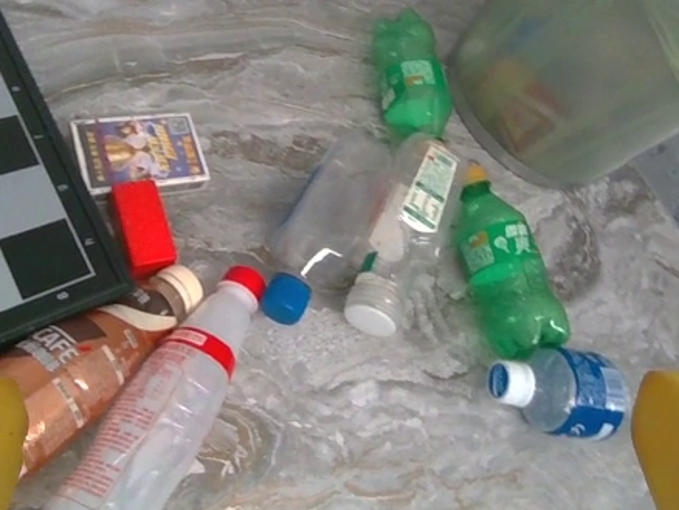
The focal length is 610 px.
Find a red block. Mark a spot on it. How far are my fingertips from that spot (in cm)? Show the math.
Where the fingertips would meet: at (326, 409), depth ≈ 9.3 cm
Red block: at (140, 211), depth ≈ 40.0 cm
Forward = object depth − fingertip depth = 40.0 − 9.3 = 30.7 cm
Right of the fingertips ≈ -11.8 cm
Down from the fingertips ≈ -1.5 cm
Distance = √(forward² + right² + down²) = √(30.7² + (-11.8)² + (-1.5)²) = 32.9 cm
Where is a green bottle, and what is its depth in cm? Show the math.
Location: (521, 315)
Edge pixels: (465, 183), (536, 348)
Size in pixels = √((536 − 465)² + (348 − 183)²) = 180 px
Physical size ≈ 14.3 cm
Depth = focal length × physical size / size in pixels = 610 × 14.3 / 180 = 48.5 cm
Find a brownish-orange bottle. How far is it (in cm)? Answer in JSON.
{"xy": [70, 369], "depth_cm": 31.1}
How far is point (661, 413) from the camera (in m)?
0.09
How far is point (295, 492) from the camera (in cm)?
37.7
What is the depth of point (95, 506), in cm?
28.2
